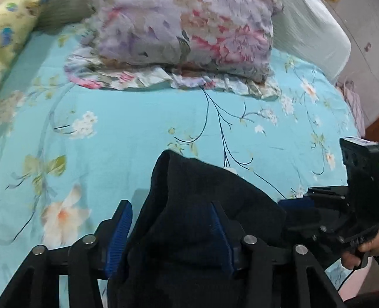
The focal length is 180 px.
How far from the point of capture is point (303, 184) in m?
0.309

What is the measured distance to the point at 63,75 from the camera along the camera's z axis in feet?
0.736

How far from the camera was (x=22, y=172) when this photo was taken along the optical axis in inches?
5.94

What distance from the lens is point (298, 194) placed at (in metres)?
0.294

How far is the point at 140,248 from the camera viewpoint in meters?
0.145

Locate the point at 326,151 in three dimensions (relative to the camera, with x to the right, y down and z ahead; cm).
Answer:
(38.7, -0.9, 40.2)

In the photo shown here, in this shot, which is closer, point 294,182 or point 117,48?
point 117,48

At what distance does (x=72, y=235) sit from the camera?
0.150 meters

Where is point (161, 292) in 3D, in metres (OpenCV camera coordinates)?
(-0.025, 0.143, 0.145)

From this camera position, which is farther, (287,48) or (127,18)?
(287,48)

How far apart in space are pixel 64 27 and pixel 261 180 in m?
0.476

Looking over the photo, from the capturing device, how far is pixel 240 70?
1.142 ft

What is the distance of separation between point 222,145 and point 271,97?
0.751ft

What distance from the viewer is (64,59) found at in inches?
9.00

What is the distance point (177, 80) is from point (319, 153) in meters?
0.392

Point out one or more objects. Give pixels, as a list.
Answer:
- black pants (190,224)

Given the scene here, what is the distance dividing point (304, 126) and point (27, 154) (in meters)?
0.584

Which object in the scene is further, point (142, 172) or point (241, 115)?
point (241, 115)
